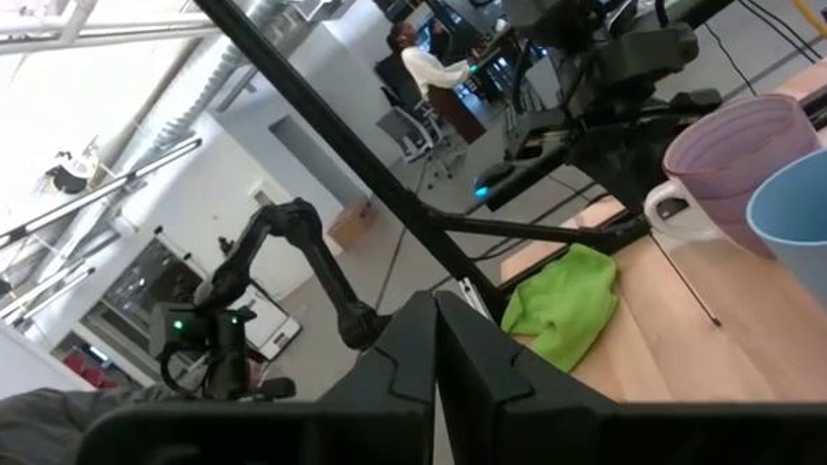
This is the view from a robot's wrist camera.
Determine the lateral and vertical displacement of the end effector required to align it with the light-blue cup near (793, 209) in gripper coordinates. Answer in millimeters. Right 216 millimeters, then down 21 millimeters.
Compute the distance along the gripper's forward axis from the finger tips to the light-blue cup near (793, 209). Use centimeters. 15 centimeters.
